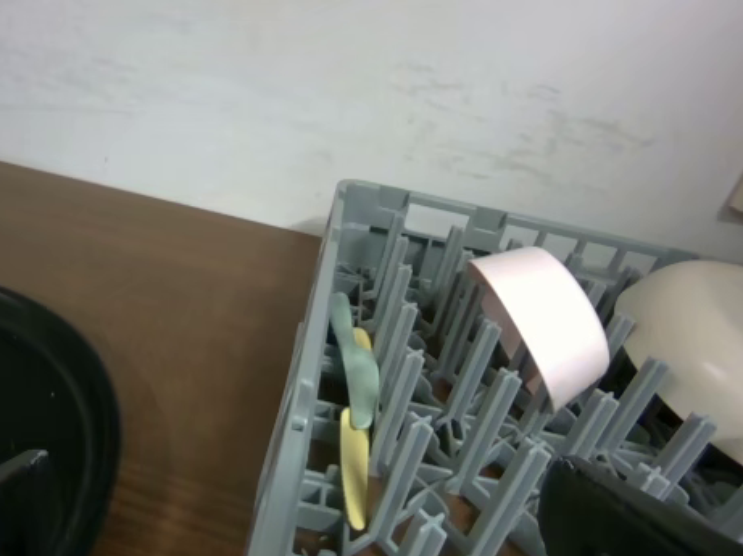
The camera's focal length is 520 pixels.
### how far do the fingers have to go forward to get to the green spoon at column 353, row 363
About 9.1 inches along the axis.

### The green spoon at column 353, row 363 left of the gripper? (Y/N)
N

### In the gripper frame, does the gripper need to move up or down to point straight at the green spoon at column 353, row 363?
Move down.

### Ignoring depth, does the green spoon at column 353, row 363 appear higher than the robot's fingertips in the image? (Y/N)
Y.

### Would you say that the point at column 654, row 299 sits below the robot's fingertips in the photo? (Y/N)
N.

